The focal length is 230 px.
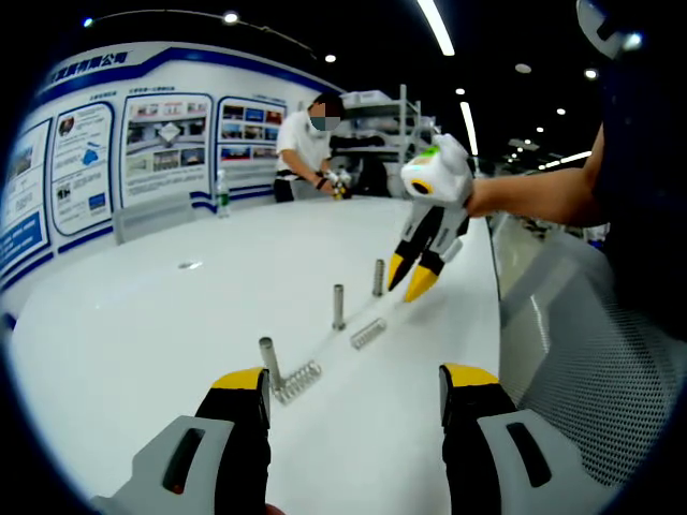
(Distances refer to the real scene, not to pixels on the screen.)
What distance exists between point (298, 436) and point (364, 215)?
91.7cm

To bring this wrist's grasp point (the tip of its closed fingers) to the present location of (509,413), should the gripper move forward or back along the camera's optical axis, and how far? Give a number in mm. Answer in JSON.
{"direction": "back", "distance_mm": 62}

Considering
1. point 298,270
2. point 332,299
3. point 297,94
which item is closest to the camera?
point 332,299

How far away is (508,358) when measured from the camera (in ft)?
0.762

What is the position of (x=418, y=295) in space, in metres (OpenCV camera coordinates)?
(0.082, 0.039, 0.264)

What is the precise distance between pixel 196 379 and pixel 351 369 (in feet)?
0.531

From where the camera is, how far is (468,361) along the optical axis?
0.215 metres

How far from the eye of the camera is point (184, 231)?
2.355ft

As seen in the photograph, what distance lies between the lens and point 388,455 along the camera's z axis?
0.406ft

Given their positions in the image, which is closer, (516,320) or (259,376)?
(259,376)

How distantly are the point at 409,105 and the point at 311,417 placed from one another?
2.536 m

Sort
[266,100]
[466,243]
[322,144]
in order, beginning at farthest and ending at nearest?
[266,100] → [322,144] → [466,243]

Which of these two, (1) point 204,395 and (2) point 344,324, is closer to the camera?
(1) point 204,395

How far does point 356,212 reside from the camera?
3.342 feet

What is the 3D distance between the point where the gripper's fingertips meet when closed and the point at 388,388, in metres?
0.098

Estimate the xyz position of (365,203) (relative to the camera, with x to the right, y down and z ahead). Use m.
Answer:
(0.094, -0.365, 1.357)

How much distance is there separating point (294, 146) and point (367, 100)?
4.764 ft

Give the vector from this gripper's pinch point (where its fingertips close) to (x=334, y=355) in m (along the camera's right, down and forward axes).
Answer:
(-0.020, 0.040, 0.113)

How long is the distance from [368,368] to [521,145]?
199.71 inches

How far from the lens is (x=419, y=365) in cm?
21.5

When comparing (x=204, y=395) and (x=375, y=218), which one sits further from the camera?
(x=375, y=218)

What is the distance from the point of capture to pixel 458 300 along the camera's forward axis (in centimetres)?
33.6

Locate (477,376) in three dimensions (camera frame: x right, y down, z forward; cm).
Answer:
(6.0, 5.4, 8.6)

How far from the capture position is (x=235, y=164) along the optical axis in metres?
1.977

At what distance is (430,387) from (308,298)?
21.4 centimetres

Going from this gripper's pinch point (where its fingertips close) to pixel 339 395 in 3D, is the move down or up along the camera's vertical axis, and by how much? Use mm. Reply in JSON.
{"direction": "down", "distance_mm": 60}

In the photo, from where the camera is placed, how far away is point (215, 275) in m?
0.386
